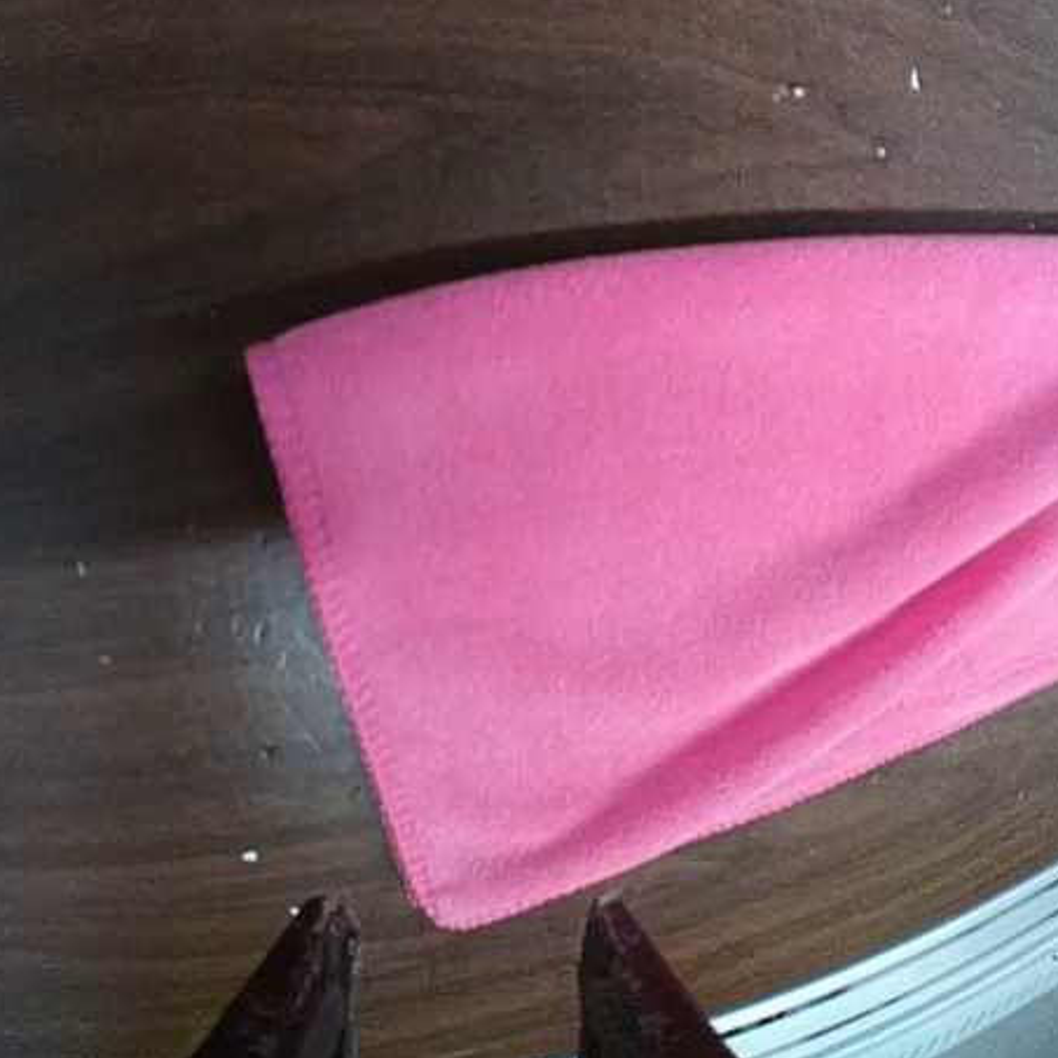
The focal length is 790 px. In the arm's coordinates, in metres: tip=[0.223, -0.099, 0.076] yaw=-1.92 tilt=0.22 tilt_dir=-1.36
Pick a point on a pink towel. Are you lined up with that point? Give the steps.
Pink towel: pixel (677, 539)
Where the gripper would land: (402, 692)
Gap right in the picture ≈ 0.056 m
Gap up in the picture ≈ 0.030 m
Picture right, in the arm's axes = (cos(yaw), sin(yaw)) = (cos(-1.92), sin(-1.92)) = (-0.342, -0.940)
Picture up, in the arm's axes = (-sin(yaw), cos(yaw)) = (0.940, -0.342)
Move = gap right × picture right + gap up × picture up = 0.056 × (-0.342, -0.940) + 0.030 × (0.940, -0.342) = (0.009, -0.063) m
New position = tip + move = (0.223, -0.099) + (0.009, -0.063) = (0.232, -0.162) m
Distance to move = √(0.009² + (-0.063)²) = 0.064 m
Lined up (within 0.02 m)? 0.064 ≥ 0.02, so no
